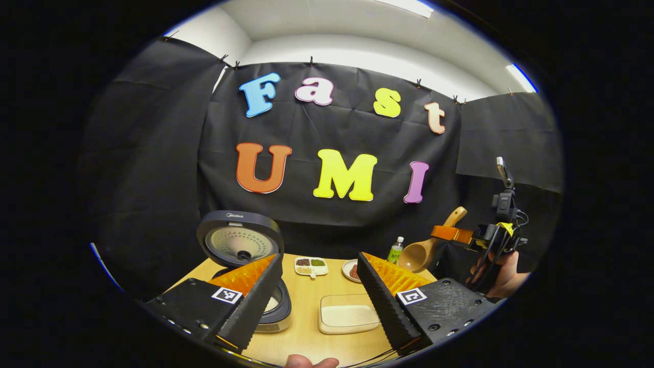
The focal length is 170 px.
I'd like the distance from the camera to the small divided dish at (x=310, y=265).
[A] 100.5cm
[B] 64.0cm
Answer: B
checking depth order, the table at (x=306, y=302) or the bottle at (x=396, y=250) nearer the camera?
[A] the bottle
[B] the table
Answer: B
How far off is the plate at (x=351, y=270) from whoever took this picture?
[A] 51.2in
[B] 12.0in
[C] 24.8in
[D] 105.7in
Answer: C
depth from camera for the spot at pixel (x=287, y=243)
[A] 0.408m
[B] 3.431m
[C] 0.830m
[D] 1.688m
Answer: C
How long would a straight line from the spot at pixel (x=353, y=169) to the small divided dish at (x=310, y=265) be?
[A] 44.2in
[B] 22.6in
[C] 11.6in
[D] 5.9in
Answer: B
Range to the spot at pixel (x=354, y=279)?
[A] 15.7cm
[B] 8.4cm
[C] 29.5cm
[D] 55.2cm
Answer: D
